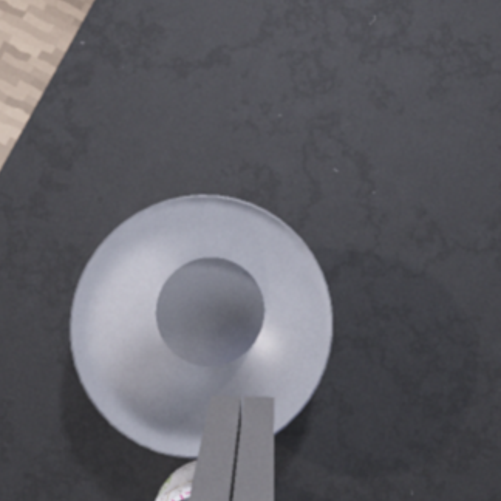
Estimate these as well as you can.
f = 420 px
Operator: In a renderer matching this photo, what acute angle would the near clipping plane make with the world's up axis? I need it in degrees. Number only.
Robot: 88
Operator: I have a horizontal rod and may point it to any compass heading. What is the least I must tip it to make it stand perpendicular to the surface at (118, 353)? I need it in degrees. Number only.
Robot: 35
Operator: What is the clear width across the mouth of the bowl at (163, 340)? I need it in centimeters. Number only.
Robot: 16.2
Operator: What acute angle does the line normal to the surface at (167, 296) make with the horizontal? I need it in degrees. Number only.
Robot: 89
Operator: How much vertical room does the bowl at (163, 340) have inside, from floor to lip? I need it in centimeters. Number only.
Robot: 6.1
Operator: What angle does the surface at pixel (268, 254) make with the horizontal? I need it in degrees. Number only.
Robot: 52
